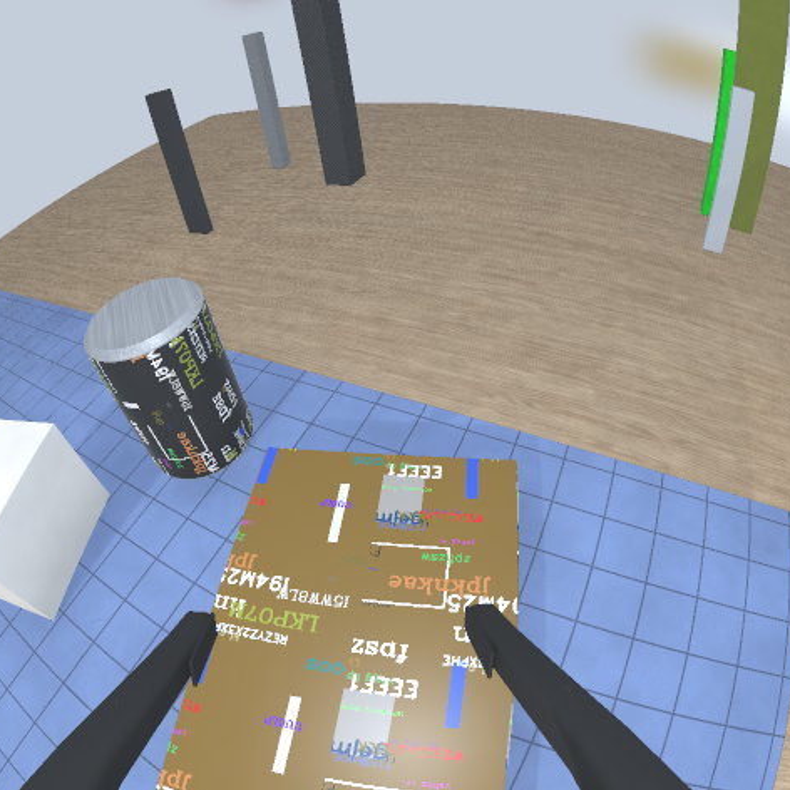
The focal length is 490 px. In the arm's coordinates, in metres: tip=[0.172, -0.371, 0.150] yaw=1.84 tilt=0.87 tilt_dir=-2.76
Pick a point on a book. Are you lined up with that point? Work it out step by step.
Book: pixel (355, 638)
Spot straight below the gripper: (360, 663)
Gap right in the image ≈ -0.001 m
Gap up in the image ≈ 0.012 m
Image right, in the arm's axes = (cos(yaw), sin(yaw)) = (cos(1.84), sin(1.84)) = (-0.266, 0.964)
Image up, in the arm's axes = (-sin(yaw), cos(yaw)) = (-0.964, -0.266)
Move = gap right × image right + gap up × image up = -0.001 × (-0.266, 0.964) + 0.012 × (-0.964, -0.266) = (-0.011, -0.004) m
New position = tip + move = (0.172, -0.371) + (-0.011, -0.004) = (0.161, -0.375) m
Distance to move = √((-0.011)² + (-0.004)²) = 0.012 m
Lined up (within 0.02 m)? 0.012 < 0.02, so yes
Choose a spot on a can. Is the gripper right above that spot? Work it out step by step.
Can: pixel (171, 377)
Spot straight below the gripper: (360, 663)
Gap right in the image ≈ -0.083 m
Gap up in the image ≈ 0.129 m
Image right, in the arm's axes = (cos(yaw), sin(yaw)) = (cos(1.84), sin(1.84)) = (-0.266, 0.964)
Image up, in the arm's axes = (-sin(yaw), cos(yaw)) = (-0.964, -0.266)
Move = gap right × image right + gap up × image up = -0.083 × (-0.266, 0.964) + 0.129 × (-0.964, -0.266) = (-0.102, -0.114) m
New position = tip + move = (0.172, -0.371) + (-0.102, -0.114) = (0.070, -0.485) m
Distance to move = √((-0.102)² + (-0.114)²) = 0.153 m
Lined up (within 0.02 m)? 0.153 ≥ 0.02, so no
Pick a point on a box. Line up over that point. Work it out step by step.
Box: pixel (17, 514)
Spot straight below the gripper: (360, 663)
Gap right in the image ≈ -0.178 m
Gap up in the image ≈ 0.063 m
Image right, in the arm's axes = (cos(yaw), sin(yaw)) = (cos(1.84), sin(1.84)) = (-0.266, 0.964)
Image up, in the arm's axes = (-sin(yaw), cos(yaw)) = (-0.964, -0.266)
Move = gap right × image right + gap up × image up = -0.178 × (-0.266, 0.964) + 0.063 × (-0.964, -0.266) = (-0.013, -0.188) m
New position = tip + move = (0.172, -0.371) + (-0.013, -0.188) = (0.159, -0.559) m
Distance to move = √((-0.013)² + (-0.188)²) = 0.188 m
Already lined up (within 0.02 m)? 0.188 ≥ 0.02, so no
